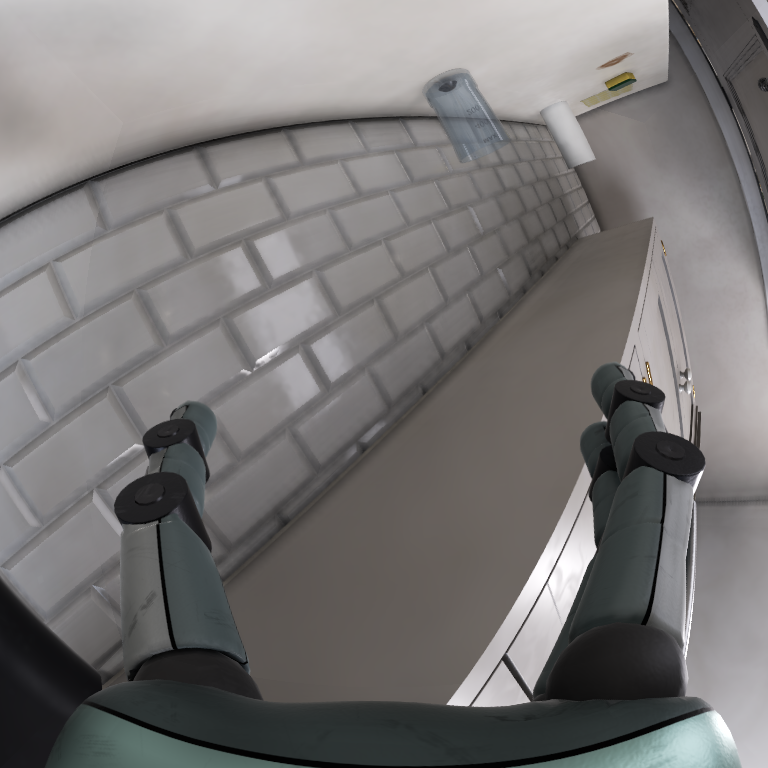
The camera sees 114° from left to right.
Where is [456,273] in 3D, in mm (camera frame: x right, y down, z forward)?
(139, -212, 712)

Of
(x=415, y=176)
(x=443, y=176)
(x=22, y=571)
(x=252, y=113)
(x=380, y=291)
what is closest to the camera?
(x=22, y=571)

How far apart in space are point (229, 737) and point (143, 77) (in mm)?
420

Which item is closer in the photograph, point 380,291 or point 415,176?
point 380,291

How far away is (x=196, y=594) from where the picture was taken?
5.4cm

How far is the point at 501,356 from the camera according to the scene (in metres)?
0.600

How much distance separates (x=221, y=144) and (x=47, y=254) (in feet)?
0.889

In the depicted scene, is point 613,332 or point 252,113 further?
point 613,332

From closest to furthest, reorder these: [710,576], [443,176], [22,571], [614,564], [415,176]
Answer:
[614,564] < [22,571] < [415,176] < [443,176] < [710,576]

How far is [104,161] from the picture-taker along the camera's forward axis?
303 millimetres

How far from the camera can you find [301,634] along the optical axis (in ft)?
0.858

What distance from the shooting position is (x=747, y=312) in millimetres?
1203

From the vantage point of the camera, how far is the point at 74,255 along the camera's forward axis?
0.999ft

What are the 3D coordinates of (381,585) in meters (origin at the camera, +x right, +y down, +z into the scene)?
(-0.002, 0.161, 0.280)

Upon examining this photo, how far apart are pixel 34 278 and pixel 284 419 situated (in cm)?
34.1

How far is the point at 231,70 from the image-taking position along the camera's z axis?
11.36 inches

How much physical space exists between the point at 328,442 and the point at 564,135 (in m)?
1.246

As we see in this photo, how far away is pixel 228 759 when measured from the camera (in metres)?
0.020

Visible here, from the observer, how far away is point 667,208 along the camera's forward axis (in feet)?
4.133

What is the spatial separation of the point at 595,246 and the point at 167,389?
1.164 metres

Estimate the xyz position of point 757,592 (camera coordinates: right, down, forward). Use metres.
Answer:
(1.888, 1.054, 1.081)

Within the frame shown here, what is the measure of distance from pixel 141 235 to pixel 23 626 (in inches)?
15.90

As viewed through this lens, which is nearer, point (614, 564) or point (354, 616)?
point (614, 564)
